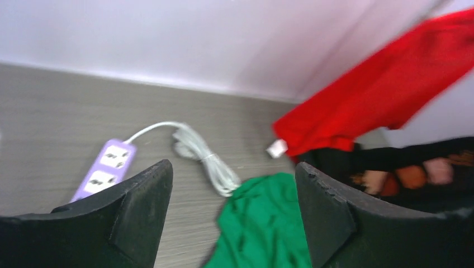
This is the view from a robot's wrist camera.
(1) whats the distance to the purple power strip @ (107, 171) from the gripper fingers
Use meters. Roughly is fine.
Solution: ~0.31 m
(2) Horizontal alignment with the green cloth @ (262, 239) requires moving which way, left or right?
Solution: right
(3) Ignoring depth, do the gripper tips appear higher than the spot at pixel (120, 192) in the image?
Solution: yes
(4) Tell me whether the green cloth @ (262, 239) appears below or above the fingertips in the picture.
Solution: below
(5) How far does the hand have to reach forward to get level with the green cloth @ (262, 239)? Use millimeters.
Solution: ~57 mm
